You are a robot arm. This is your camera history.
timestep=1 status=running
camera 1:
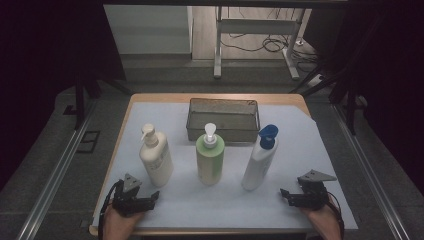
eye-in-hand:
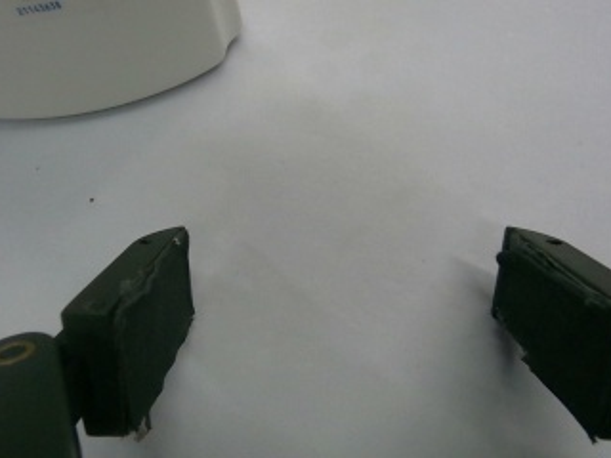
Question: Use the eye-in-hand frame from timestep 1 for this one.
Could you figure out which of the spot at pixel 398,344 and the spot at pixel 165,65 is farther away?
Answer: spot at pixel 165,65

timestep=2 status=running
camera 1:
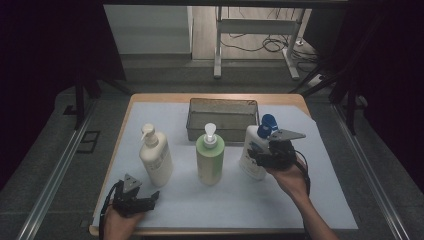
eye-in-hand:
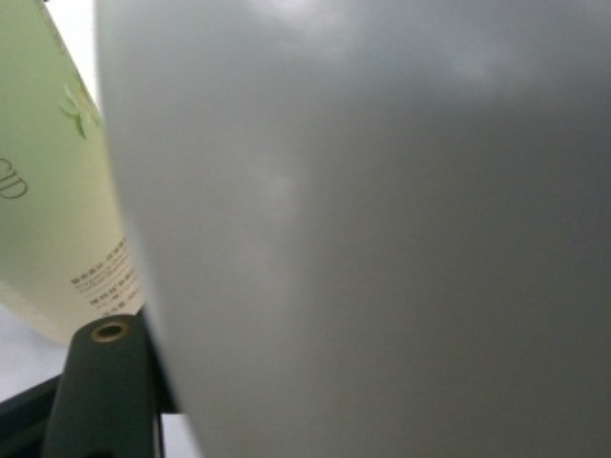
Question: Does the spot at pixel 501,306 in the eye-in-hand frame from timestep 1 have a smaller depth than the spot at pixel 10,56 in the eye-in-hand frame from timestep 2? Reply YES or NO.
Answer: YES

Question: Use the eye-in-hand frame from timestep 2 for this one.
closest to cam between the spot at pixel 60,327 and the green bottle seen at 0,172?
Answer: green bottle seen at 0,172

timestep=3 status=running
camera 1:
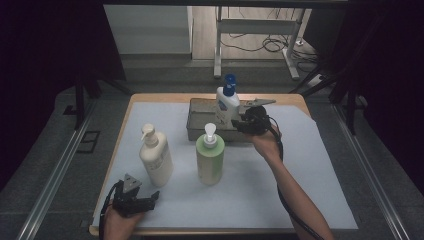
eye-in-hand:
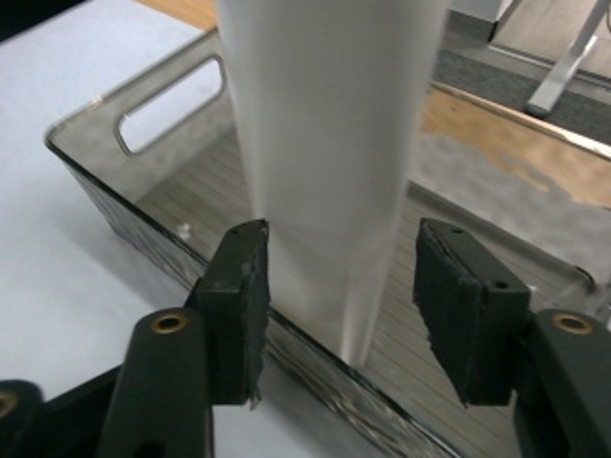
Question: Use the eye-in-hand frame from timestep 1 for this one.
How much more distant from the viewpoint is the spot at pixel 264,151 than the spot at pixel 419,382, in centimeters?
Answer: 2.9

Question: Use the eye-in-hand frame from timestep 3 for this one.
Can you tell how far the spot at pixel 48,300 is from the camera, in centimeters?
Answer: 23.6

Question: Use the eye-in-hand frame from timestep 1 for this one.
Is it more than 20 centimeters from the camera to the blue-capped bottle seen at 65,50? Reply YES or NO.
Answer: NO

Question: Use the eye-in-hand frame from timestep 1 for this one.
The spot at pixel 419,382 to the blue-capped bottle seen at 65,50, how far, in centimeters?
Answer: 12.6

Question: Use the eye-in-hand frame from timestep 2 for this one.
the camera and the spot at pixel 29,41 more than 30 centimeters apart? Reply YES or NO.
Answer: NO

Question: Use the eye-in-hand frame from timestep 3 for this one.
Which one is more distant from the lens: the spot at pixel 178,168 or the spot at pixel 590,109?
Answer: spot at pixel 590,109

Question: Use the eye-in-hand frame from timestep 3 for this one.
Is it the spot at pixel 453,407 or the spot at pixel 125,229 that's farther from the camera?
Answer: spot at pixel 125,229

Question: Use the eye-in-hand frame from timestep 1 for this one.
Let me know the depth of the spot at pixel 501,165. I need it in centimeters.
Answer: 12.3

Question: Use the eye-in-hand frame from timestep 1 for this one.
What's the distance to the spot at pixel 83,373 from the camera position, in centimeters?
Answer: 6.2

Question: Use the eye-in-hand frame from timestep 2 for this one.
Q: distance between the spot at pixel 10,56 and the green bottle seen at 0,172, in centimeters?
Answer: 3.5

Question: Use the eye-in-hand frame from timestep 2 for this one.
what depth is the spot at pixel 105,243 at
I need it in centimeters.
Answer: 17.4

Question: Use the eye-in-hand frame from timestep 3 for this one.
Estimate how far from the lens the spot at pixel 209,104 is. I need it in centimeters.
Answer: 29.1

